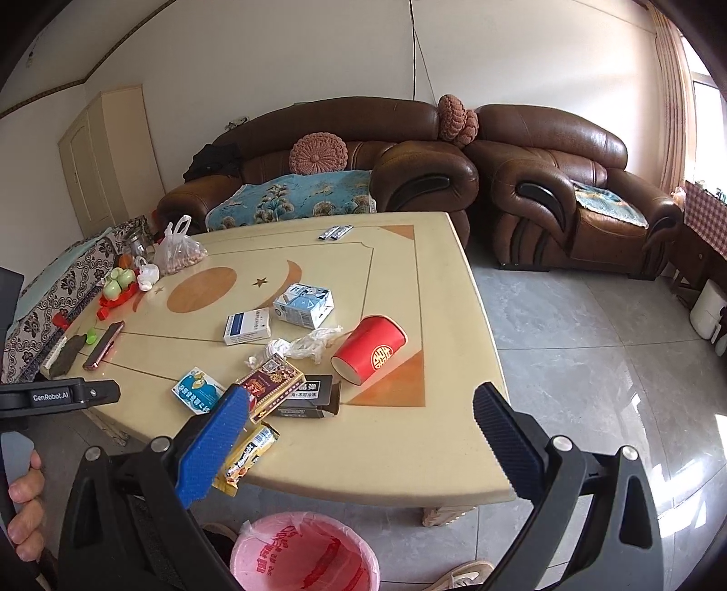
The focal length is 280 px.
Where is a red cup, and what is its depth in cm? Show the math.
Position in the image: (377, 337)
Endpoints: (352, 332), (383, 364)
Apparent span = sqrt((383 - 352)**2 + (364 - 332)**2) = 45 px
Physical span ~ 5.9 cm
Distance = focal length * physical span / apparent span = 280 * 5.9 / 45 = 36.7 cm
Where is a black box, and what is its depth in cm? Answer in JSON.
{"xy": [316, 398], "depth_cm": 32.6}
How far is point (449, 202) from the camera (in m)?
1.137
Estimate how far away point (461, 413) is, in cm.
31.5
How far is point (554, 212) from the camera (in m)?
1.067
